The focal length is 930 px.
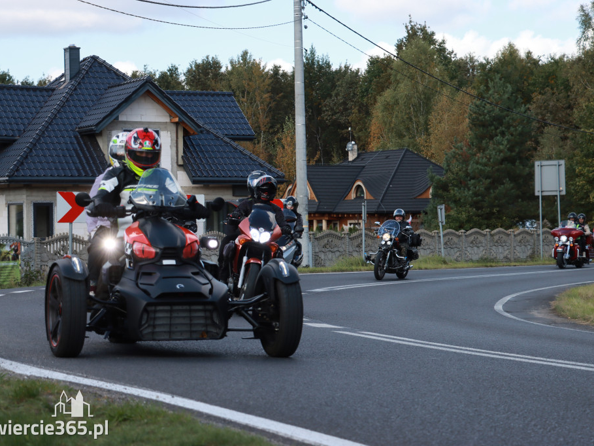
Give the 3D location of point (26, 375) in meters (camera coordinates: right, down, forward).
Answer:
(-1.97, 1.11, 6.79)

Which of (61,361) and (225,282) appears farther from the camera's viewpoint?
(225,282)

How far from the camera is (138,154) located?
27.6 ft

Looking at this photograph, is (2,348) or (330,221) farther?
(330,221)

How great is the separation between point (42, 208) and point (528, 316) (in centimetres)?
2067

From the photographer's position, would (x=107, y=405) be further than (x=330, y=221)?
No

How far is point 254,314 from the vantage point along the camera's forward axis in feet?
26.1

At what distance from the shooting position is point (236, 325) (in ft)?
36.4

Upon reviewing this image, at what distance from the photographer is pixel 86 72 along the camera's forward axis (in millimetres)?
34994

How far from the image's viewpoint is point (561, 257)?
28771 mm

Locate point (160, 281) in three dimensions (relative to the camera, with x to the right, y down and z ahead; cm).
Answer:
(-107, 46, 732)

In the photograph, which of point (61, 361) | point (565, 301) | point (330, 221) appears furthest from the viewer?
point (330, 221)

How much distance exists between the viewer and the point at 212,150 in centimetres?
3423

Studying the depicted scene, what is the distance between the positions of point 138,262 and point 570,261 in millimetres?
23901

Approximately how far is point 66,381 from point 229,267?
4.56m

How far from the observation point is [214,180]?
107ft

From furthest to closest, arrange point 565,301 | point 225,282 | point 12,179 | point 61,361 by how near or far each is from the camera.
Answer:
point 12,179 > point 565,301 > point 225,282 > point 61,361

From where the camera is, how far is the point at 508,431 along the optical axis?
5.21 meters

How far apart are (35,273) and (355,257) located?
40.2 feet

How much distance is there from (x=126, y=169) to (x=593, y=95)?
5469 centimetres

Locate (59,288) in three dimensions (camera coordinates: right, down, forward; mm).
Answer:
(-1968, 538, 7713)

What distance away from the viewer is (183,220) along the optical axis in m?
8.32

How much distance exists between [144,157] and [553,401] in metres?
4.22
